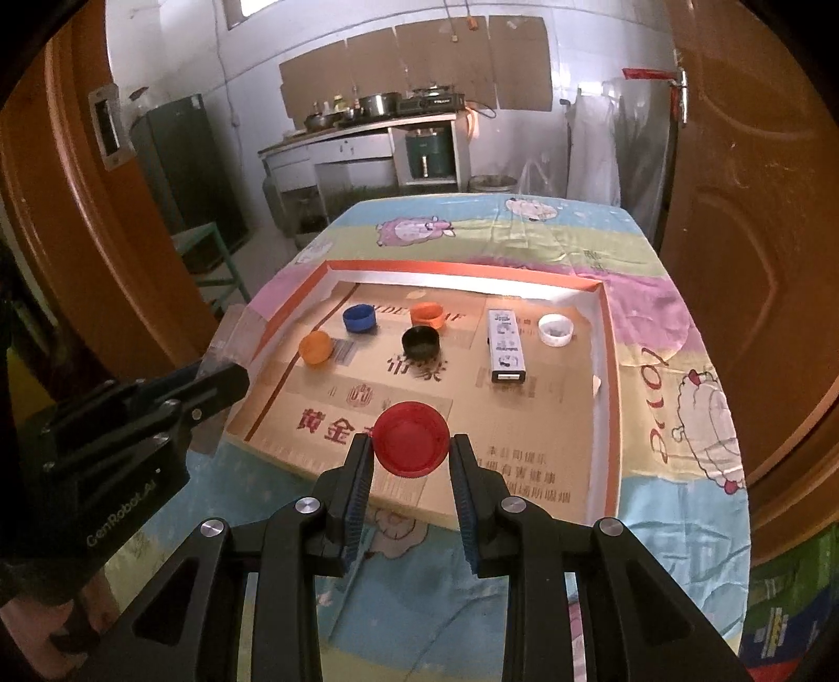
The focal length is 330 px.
(1) If the black cap at [421, 341] tows the white cap at [555, 328] behind it, which way is the pair heading in the image, left or right? Answer in JSON.
Solution: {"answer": "left"}
(2) Would the right arm have the shorter reach to the pastel cartoon cloth at [677, 326], if arms stood at the photo's left and right edges? Answer in JSON.
Solution: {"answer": "yes"}
